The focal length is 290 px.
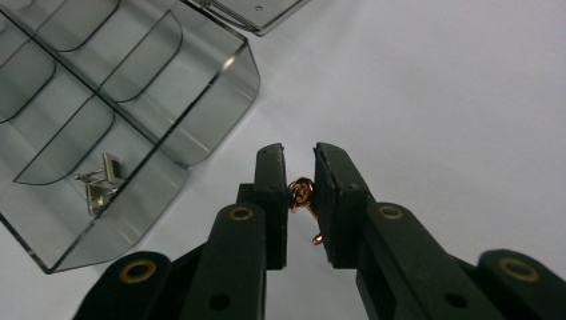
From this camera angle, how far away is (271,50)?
0.561 feet

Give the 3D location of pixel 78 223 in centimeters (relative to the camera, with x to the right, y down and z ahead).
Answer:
(-11.4, 3.6, 16.1)

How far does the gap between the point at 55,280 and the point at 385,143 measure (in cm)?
19.1

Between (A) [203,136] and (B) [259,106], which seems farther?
(B) [259,106]

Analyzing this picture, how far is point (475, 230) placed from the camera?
0.132m

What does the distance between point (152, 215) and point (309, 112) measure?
9.9 cm

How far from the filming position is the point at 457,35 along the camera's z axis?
0.157m

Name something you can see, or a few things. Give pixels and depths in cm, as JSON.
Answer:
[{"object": "small rose-gold earring", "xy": [302, 195], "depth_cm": 9.0}]

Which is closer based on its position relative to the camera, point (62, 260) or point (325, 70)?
point (62, 260)

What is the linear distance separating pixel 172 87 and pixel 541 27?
0.668ft

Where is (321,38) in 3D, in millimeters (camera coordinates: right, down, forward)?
(22, -71, 168)

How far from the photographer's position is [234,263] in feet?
0.174

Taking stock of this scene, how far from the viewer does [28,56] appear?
16.7 centimetres

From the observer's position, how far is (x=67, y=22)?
172 mm

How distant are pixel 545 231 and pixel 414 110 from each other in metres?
0.079

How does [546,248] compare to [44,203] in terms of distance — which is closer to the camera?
[546,248]

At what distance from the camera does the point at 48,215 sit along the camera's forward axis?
165mm

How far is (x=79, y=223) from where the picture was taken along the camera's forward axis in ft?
0.528
